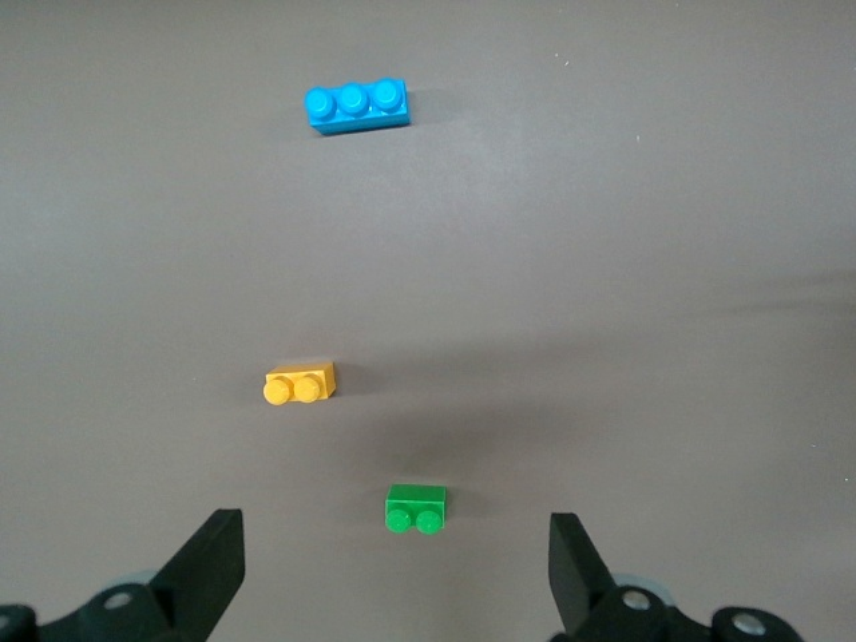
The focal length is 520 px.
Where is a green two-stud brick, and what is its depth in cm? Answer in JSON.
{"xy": [416, 508], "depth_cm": 54.7}
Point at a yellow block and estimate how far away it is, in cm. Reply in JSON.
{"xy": [300, 385], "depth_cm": 52.1}
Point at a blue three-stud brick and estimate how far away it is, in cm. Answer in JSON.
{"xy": [356, 104], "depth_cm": 47.6}
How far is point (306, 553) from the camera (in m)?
0.608
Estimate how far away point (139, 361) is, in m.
0.579
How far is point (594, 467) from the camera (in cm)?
57.4
